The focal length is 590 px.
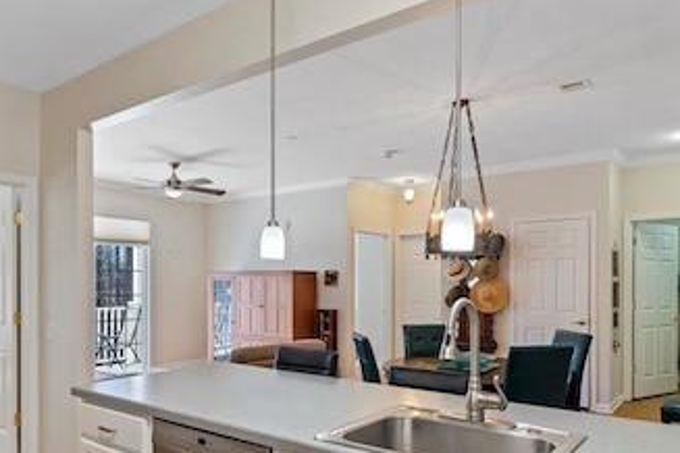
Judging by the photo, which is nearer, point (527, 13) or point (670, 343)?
point (527, 13)

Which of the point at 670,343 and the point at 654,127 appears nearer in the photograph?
the point at 654,127

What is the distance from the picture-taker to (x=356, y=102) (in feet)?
14.7

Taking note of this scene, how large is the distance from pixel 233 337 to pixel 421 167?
10.5ft

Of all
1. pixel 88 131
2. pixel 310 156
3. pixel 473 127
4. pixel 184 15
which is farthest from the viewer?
pixel 310 156

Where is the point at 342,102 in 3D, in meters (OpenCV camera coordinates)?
(-0.01, -0.87, 4.48)

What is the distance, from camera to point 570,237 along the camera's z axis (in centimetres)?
641

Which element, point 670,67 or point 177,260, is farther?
point 177,260

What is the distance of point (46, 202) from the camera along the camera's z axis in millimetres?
3872

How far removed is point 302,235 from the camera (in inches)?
298

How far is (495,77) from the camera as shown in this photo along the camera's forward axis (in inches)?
159

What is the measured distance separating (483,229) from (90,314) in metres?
2.78

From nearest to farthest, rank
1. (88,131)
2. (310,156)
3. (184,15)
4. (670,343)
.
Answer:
(184,15)
(88,131)
(310,156)
(670,343)

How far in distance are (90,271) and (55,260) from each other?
0.32 m

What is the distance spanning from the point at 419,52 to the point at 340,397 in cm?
217

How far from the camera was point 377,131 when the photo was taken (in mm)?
5301

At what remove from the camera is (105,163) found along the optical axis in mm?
6177

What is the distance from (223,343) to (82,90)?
196 inches

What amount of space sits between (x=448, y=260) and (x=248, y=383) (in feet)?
15.7

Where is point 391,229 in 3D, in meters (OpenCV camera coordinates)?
(0.65, 0.08, 7.97)

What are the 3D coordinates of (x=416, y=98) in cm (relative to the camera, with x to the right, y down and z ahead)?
(52, -88, 445)

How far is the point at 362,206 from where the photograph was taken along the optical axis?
7493mm

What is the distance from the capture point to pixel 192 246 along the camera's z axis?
8.51m
